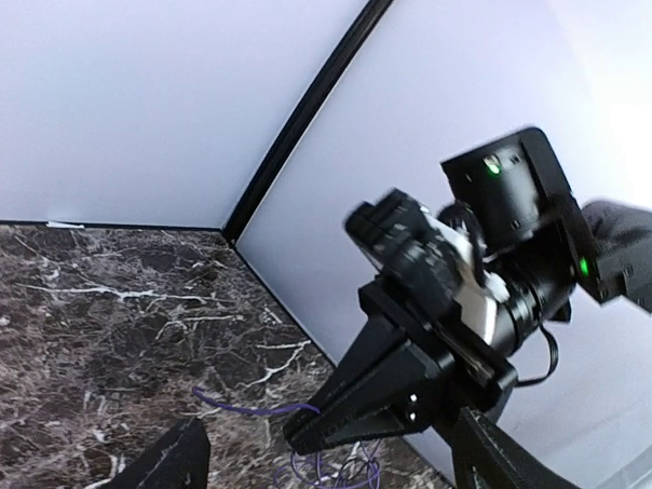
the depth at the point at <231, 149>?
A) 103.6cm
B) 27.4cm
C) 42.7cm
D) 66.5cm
D
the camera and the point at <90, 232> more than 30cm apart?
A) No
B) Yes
B
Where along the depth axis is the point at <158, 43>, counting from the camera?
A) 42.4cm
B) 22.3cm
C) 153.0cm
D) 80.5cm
A
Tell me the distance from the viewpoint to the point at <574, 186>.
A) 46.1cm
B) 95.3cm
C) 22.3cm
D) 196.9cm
A
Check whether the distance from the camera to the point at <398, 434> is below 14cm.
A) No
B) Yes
A
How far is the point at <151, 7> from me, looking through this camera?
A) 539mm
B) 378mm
B
